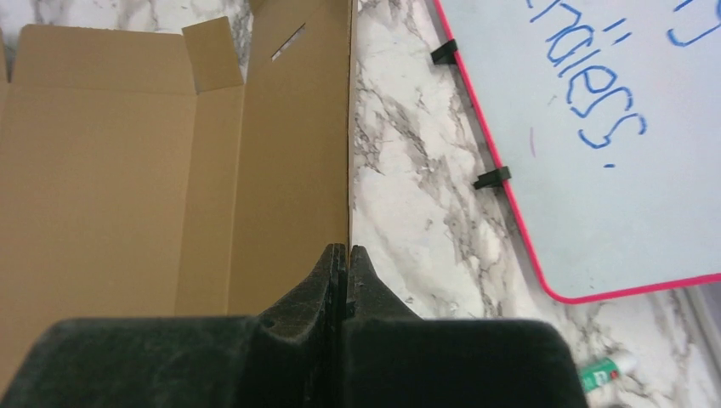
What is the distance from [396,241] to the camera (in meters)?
0.38

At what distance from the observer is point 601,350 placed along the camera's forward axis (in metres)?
0.37

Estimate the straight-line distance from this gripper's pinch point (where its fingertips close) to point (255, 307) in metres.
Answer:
0.12

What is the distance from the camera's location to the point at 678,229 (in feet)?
0.92

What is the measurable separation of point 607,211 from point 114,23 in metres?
0.54

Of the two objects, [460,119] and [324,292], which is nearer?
[324,292]

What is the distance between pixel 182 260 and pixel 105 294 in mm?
60

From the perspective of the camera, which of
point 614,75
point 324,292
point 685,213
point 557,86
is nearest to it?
point 324,292

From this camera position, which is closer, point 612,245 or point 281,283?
point 281,283

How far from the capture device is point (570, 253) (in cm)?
33.3

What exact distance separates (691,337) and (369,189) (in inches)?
14.59

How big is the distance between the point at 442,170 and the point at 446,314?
5.91 inches

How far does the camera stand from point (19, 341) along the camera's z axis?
11.03 inches

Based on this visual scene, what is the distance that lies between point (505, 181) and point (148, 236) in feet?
1.09

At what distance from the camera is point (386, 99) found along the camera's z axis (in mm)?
412

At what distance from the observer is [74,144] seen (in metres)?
0.32

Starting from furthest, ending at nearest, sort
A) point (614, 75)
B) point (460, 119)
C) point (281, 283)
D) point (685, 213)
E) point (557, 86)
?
point (460, 119) → point (557, 86) → point (614, 75) → point (685, 213) → point (281, 283)

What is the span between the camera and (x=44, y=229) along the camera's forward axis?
0.30 m

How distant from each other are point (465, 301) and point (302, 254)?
224 mm

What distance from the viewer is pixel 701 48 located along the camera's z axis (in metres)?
0.27

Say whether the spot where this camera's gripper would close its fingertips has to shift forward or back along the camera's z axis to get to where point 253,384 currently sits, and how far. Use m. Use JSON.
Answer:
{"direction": "back", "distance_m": 0.113}

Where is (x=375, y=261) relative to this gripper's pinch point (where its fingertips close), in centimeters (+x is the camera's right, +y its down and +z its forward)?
(1.8, 3.6, 22.1)

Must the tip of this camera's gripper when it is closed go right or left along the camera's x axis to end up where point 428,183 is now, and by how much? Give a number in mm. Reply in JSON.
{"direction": "right", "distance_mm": 75}

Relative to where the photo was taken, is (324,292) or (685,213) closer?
(324,292)

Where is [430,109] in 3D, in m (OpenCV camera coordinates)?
(0.076, -0.109, 0.414)

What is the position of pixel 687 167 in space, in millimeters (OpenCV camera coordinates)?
(247, -29, 278)

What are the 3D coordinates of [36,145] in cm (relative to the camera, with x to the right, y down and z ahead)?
(-28.2, -5.2, 31.5)
